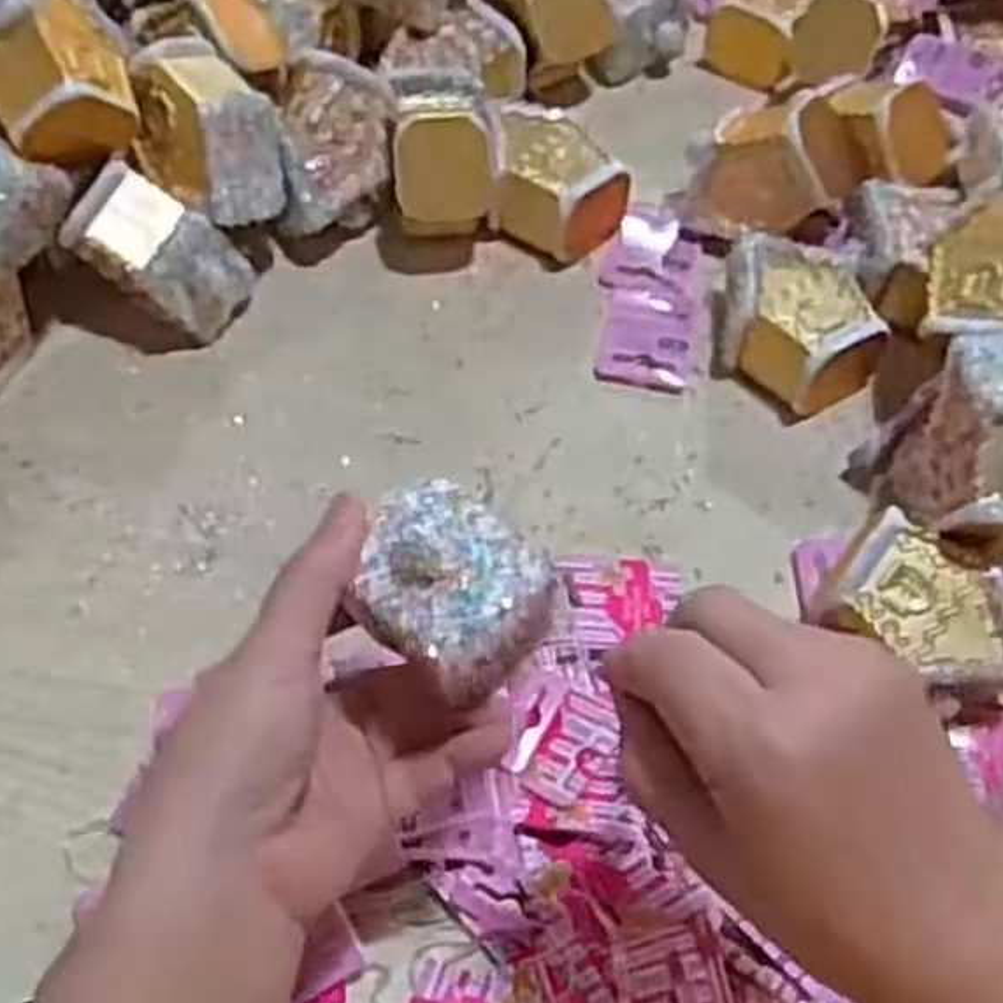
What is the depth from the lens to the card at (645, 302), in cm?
65.4
